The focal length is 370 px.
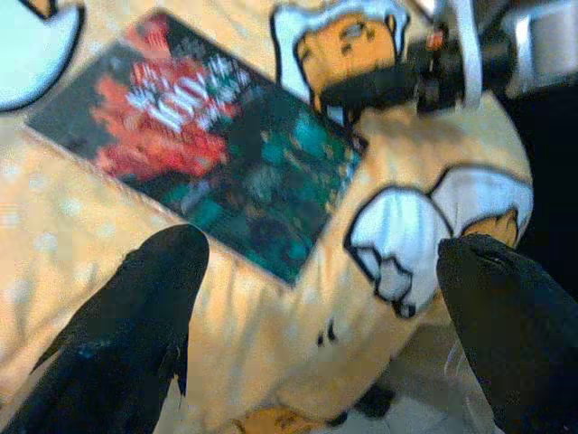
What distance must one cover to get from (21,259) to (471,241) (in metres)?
0.218

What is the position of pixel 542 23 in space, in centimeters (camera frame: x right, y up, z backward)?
(15.3, 12.0, -22.4)

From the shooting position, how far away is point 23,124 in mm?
231

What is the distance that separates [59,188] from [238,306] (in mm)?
131

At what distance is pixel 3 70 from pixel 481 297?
307 mm

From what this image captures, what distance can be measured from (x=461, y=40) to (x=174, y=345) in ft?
0.864

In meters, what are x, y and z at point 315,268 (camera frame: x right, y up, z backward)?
(0.016, -0.035, -0.259)

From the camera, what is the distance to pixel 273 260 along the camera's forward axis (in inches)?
9.69

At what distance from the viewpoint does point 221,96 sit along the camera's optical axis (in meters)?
0.279

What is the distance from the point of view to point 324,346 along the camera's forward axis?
0.914 ft

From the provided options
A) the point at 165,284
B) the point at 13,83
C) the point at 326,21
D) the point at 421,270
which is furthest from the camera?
the point at 326,21

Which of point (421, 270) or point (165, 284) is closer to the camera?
point (165, 284)

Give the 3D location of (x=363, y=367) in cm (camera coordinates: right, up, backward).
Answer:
(6.8, -14.3, -35.2)

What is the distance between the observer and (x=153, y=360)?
2.65 inches

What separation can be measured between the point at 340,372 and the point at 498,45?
0.298 meters

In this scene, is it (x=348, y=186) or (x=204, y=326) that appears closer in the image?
(x=204, y=326)

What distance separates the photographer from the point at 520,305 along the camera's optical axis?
0.229 feet

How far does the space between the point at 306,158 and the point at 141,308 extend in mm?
229

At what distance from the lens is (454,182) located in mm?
329

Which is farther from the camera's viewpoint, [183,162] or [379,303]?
[379,303]

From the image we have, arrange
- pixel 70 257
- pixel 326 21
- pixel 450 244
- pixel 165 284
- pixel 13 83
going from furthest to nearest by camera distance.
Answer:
pixel 326 21 → pixel 13 83 → pixel 70 257 → pixel 450 244 → pixel 165 284

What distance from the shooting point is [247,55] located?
0.306 meters

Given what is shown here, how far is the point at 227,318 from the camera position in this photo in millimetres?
232
